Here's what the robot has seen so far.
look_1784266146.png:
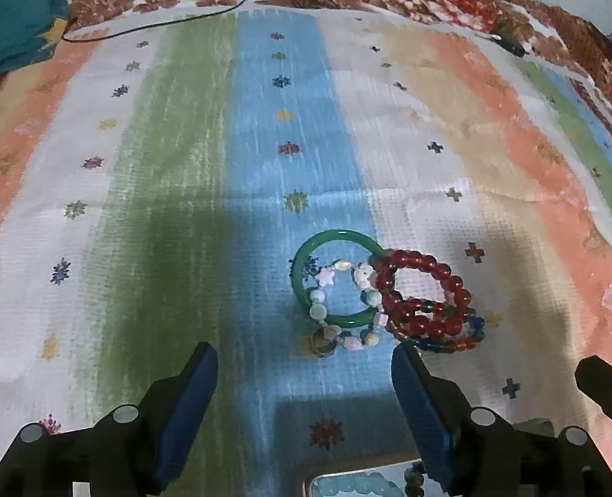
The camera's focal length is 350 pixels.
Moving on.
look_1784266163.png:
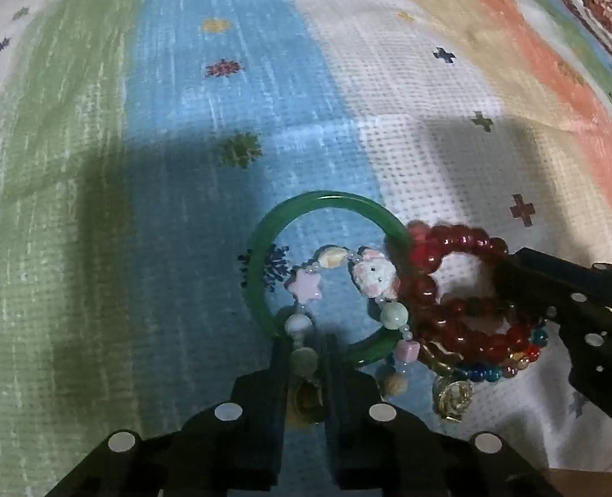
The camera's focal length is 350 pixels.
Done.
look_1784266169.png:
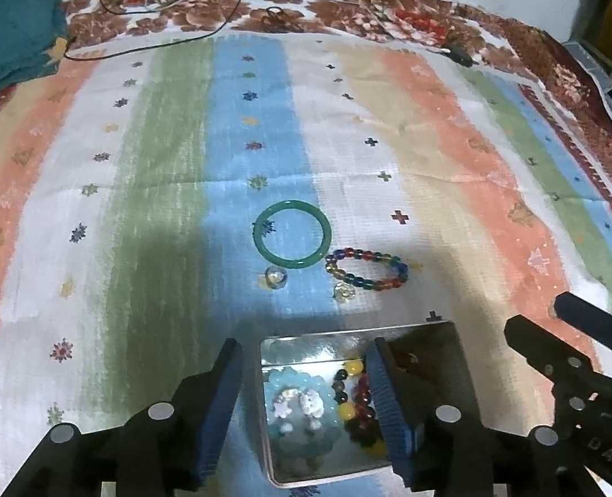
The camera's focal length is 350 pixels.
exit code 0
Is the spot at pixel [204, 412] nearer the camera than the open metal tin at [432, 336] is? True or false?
true

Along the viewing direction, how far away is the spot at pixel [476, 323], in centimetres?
30 cm

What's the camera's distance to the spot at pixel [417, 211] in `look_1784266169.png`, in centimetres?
36 cm

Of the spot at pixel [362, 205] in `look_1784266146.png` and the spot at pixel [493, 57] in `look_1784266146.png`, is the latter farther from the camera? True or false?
true

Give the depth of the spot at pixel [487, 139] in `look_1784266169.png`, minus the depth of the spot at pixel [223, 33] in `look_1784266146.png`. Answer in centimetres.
8 cm

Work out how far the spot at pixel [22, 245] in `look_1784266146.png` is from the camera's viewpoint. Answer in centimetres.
22 cm

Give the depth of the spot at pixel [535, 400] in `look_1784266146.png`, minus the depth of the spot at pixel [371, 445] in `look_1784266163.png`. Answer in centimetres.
13 cm

